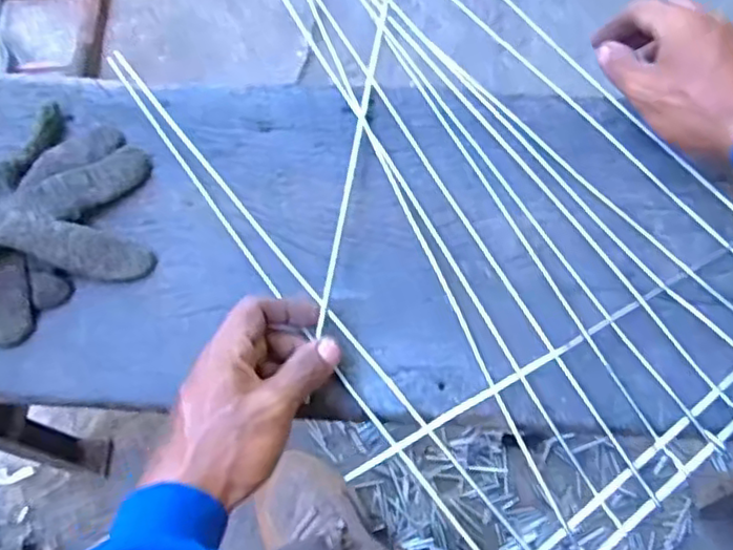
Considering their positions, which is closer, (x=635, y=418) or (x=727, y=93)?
(x=727, y=93)

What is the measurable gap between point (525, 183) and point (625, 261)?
0.090 metres

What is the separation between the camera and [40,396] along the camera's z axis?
1.573ft

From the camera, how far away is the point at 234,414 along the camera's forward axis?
36.7cm

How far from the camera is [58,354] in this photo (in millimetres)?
484

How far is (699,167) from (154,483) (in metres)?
0.390

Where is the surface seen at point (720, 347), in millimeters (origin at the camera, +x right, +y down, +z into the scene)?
(229, 47, 401)

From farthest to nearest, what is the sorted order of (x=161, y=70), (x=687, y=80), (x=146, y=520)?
1. (x=161, y=70)
2. (x=687, y=80)
3. (x=146, y=520)

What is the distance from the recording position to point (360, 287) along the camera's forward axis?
46.5cm

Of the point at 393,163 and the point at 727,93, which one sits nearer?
the point at 727,93

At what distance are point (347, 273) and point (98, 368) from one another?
0.173 metres

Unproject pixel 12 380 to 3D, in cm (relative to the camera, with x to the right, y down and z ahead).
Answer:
(-22.7, 6.7, 48.2)

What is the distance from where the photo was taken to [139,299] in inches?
19.15

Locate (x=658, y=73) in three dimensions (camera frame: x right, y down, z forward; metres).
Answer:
(0.177, -0.122, 0.372)

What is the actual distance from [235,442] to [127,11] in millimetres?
929

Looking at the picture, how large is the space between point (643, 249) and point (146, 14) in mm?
921

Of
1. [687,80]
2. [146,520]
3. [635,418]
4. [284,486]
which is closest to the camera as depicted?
[146,520]

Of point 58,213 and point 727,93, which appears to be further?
point 58,213

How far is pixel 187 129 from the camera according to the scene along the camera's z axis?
52.7cm

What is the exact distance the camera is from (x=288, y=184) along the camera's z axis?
0.504m

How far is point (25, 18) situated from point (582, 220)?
3.248 feet

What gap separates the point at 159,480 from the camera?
0.349 meters

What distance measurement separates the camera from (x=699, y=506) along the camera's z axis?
0.732m
